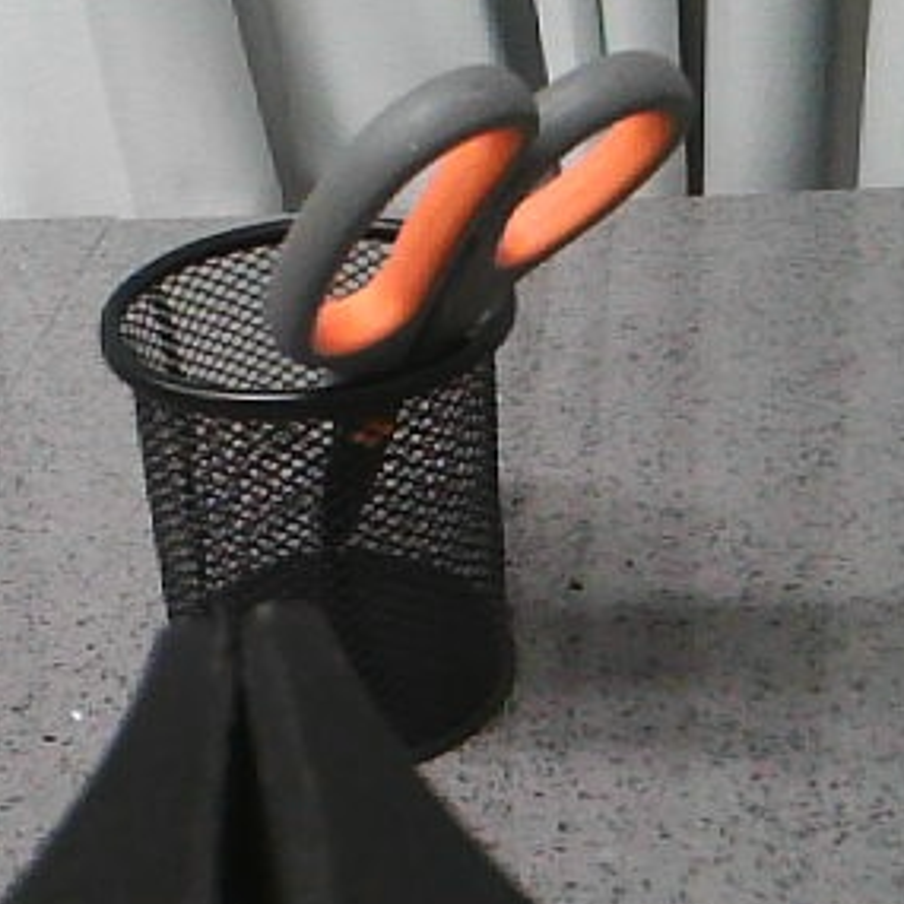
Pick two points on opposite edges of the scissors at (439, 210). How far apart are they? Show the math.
Real size ≈ 7.4 cm
Endpoints: (283, 345), (625, 51)
Apparent size = √((625 − 283)² + (345 − 51)²) = 451 px
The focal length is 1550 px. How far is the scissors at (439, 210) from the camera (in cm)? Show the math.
Depth = focal length × real size / apparent size = 1550 × 7.4 / 451 = 25.4 cm
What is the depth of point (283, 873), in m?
0.08
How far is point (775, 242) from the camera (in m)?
0.55
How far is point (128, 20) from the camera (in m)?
0.61
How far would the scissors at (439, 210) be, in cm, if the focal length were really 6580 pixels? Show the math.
Depth = focal length × real size / apparent size = 6580 × 7.4 / 451 = 108.0 cm
